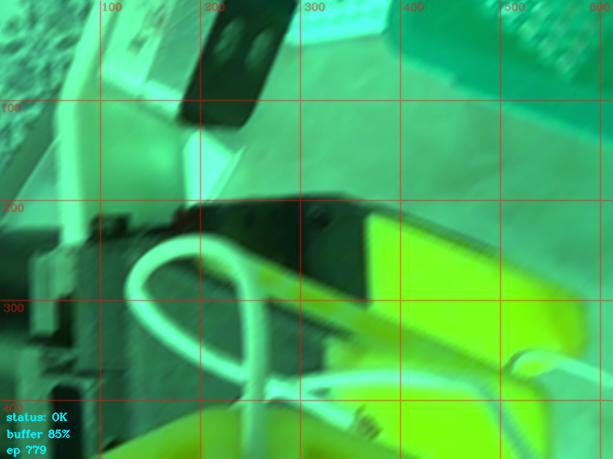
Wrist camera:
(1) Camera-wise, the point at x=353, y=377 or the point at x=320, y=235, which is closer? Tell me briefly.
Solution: The point at x=353, y=377 is nearer the lens.
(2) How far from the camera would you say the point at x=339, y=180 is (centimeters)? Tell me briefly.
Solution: Its depth is about 53.8 cm.
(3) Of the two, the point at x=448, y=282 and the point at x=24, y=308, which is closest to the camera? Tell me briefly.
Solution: Going with the point at x=24, y=308.
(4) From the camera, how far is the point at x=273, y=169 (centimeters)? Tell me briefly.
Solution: That's 58.1 cm.
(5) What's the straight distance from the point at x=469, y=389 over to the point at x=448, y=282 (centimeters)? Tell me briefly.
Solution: My estimate is 11.4 cm.
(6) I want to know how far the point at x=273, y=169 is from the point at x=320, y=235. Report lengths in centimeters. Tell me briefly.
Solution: Roughly 32.6 cm in a straight line.
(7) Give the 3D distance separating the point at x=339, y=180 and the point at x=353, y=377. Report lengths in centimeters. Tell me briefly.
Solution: It comes to 40.8 cm.
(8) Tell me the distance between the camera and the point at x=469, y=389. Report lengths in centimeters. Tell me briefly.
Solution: The point at x=469, y=389 sits about 14.0 cm away.
